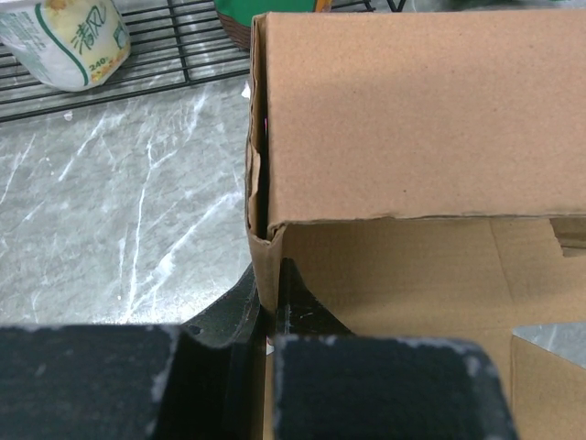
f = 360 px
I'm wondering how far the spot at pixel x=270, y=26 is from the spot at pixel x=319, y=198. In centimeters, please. 4.5 centimeters
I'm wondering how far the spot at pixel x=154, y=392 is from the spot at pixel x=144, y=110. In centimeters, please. 37.3 centimeters
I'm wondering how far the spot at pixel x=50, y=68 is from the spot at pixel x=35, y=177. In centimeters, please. 9.8 centimeters
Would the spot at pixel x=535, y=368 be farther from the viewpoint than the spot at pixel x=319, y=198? yes
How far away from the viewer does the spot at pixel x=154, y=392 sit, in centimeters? 3.1 centimeters
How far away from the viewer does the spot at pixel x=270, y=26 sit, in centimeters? 8.0 centimeters
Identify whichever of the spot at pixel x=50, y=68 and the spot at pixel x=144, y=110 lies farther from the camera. the spot at pixel x=144, y=110
